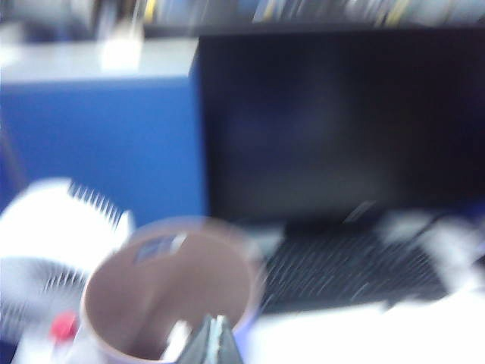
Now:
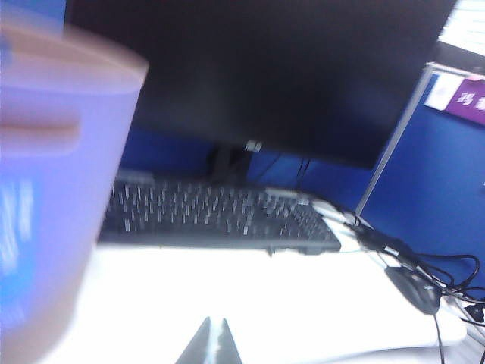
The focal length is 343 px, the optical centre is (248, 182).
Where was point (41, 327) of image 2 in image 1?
out of view
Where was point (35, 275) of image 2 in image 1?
out of view
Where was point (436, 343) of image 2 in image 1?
out of view
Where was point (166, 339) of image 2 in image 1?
out of view
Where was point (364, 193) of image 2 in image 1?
out of view
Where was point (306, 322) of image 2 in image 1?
out of view
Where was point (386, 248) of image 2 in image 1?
out of view
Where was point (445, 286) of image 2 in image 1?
out of view
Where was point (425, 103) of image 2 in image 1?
out of view
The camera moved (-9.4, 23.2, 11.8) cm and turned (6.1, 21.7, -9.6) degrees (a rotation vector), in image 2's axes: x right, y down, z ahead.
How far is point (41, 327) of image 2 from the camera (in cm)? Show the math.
Match in image 1: out of view, so can't triangulate
Depth ~ 26.1 cm
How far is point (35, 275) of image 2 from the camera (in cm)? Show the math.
Match in image 1: out of view, so can't triangulate
Depth ~ 22.7 cm
